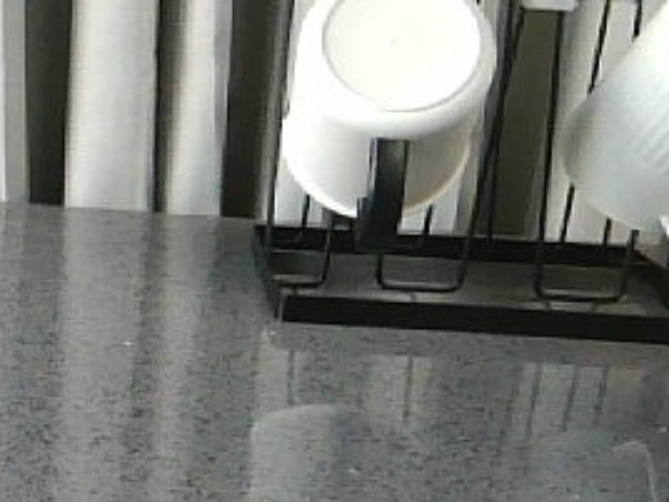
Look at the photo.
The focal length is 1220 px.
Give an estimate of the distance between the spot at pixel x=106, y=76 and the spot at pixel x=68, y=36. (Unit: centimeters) 4.7 cm.
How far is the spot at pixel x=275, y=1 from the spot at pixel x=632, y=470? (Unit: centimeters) 40.1 cm.
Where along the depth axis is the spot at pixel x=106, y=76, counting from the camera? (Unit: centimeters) 75.2 cm.
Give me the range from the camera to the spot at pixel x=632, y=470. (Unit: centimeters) 48.5 cm.
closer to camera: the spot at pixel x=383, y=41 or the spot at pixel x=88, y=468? The spot at pixel x=88, y=468.
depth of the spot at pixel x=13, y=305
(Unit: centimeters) 58.0 cm.
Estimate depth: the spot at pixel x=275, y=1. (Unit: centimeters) 77.0 cm.
